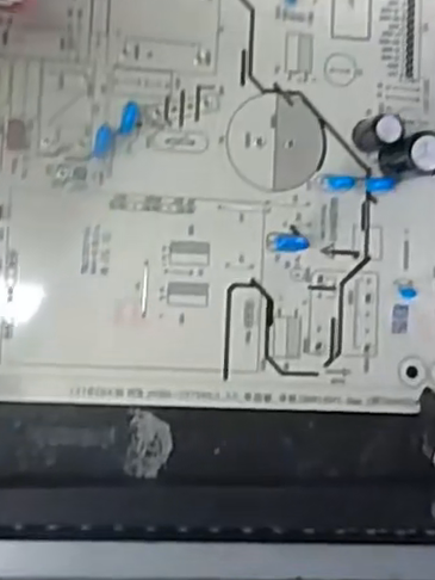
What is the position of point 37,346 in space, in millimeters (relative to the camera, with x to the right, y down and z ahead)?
(-51, 16, 209)

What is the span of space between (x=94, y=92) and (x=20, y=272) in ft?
0.184

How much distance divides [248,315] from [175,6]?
9.4 cm

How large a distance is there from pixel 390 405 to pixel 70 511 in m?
0.097

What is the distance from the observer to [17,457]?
20.9 centimetres

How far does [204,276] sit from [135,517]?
71 millimetres

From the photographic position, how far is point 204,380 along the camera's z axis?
21.9cm

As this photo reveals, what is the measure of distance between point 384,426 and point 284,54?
11.5 cm

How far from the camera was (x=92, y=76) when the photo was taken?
209mm

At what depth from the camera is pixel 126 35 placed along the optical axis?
0.690ft

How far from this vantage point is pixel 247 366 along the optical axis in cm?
22.1

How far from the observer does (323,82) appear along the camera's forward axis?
222 millimetres

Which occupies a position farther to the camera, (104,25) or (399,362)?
(399,362)

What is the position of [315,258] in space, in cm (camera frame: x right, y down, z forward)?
(2.9, -1.0, 22.3)

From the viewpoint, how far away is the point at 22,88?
0.205 metres

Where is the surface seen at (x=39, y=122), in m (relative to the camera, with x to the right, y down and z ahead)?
(-0.051, -0.048, 0.206)

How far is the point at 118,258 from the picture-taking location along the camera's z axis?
8.37 inches

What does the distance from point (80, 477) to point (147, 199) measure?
0.265ft

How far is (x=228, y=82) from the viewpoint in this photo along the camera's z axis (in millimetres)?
217
